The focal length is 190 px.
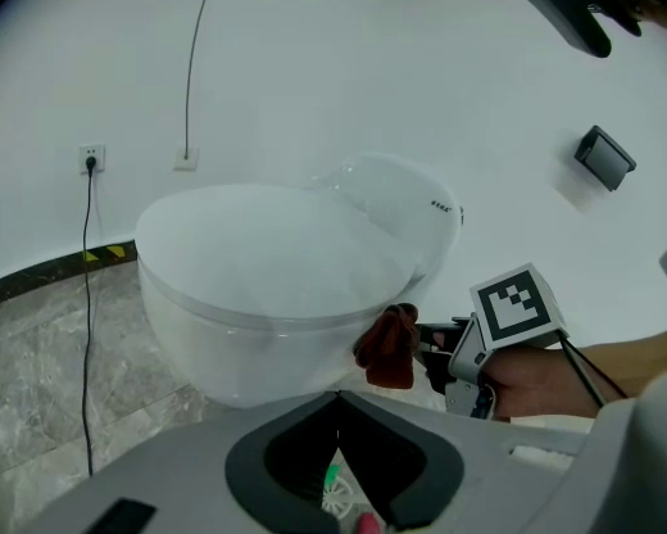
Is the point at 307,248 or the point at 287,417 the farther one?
the point at 307,248

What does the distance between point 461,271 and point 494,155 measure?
0.449 metres

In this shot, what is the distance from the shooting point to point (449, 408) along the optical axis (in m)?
0.145

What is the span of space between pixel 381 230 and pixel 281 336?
0.328 metres

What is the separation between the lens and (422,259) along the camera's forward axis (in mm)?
380

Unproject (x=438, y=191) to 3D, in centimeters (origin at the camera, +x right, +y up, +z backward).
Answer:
(23.9, 17.9, -40.6)

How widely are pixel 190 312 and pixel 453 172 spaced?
844 mm

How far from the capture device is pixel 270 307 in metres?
0.160

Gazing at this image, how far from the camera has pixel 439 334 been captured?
18.5cm

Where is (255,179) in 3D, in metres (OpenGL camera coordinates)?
(-0.362, 0.418, -0.854)

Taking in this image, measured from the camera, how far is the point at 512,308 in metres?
0.121

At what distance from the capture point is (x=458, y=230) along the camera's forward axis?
37.3 centimetres

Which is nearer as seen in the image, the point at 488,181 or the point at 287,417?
the point at 287,417

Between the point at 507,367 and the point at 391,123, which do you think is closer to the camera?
the point at 507,367

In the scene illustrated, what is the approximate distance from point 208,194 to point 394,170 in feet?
1.379

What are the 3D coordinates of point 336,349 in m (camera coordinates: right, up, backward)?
(0.004, -0.103, -0.226)

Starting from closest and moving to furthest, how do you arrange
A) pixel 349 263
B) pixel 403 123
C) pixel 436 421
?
pixel 436 421 < pixel 349 263 < pixel 403 123

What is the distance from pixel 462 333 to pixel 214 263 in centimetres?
25.2

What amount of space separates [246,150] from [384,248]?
2.496ft

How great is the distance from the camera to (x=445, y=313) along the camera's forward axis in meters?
0.698

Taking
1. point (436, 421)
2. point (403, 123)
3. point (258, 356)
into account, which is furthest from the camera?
point (403, 123)

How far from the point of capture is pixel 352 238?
32.7cm

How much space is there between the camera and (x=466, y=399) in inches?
5.30
